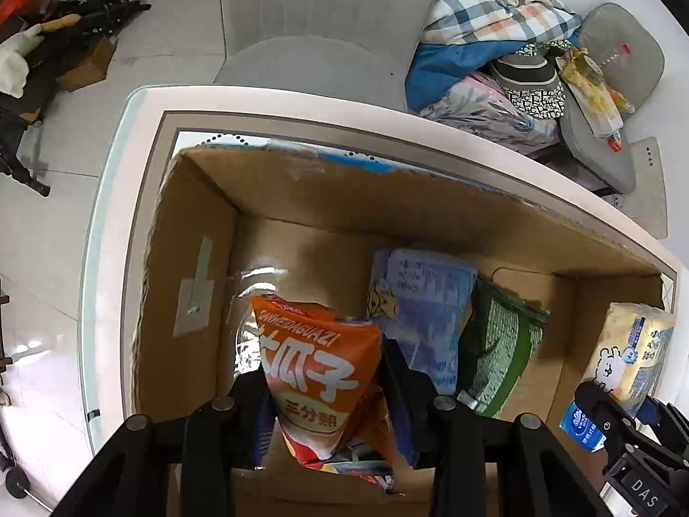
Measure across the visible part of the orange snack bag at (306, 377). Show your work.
Physical span ~ 3.7 cm
Opposite edges: (267, 385), (379, 364)
Span in the image = sqrt((379 - 267)**2 + (385 - 364)**2) = 114 px
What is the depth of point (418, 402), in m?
0.077
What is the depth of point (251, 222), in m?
0.200
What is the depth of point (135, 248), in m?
0.203
